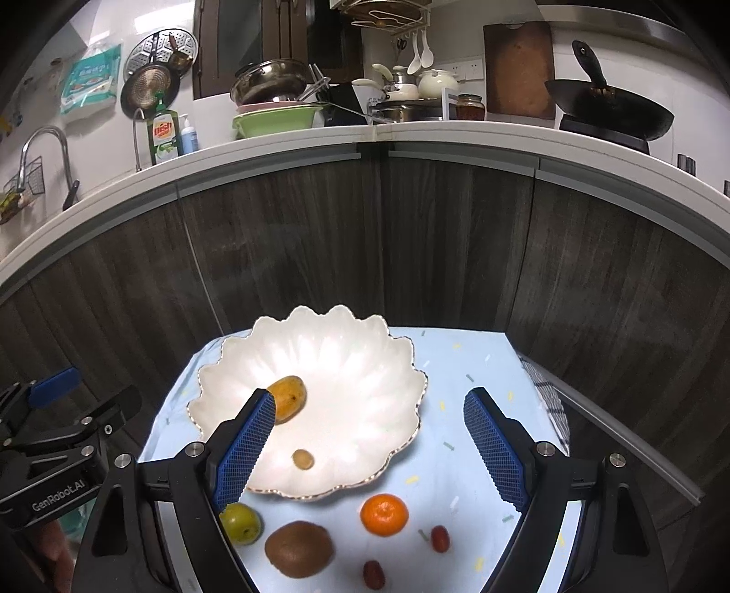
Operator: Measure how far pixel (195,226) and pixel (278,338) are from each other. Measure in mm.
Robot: It comes to 272 millimeters.
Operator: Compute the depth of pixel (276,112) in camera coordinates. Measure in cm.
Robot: Pixel (276,112) sits about 60.8 centimeters away.
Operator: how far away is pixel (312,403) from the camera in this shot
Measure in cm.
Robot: I'd estimate 35.1 centimeters.
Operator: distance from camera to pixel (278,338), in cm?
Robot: Roughly 40.3 centimeters.
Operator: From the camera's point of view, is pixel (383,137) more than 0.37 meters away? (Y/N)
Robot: Y.
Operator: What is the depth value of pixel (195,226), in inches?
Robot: That's 17.0 inches.
